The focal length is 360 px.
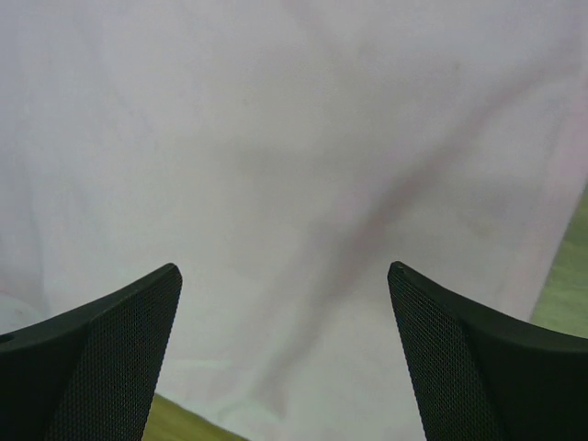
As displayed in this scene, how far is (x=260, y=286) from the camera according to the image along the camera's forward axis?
0.857 feet

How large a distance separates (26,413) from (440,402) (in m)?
0.095

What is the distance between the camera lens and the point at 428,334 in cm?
10.4

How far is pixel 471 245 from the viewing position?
193mm

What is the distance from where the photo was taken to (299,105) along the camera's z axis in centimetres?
21.5

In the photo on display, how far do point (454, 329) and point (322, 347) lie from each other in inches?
6.97

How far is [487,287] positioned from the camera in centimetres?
19.5

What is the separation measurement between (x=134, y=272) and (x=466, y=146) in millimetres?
280

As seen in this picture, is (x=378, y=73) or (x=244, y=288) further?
(x=244, y=288)

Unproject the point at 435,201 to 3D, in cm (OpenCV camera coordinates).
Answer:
(7.6, -1.1, 19.6)

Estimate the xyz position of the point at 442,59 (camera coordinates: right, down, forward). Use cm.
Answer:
(7.3, -8.1, 17.8)

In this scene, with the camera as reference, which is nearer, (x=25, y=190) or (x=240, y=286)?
(x=240, y=286)

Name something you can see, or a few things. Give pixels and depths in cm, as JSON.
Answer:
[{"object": "pink t-shirt", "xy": [303, 138], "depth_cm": 22.0}]

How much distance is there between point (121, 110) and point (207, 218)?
109 millimetres

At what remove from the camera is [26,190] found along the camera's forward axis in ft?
1.182

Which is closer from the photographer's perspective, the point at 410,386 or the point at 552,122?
the point at 552,122

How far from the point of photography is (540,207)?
17.5 cm

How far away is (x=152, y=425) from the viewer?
36.7 centimetres
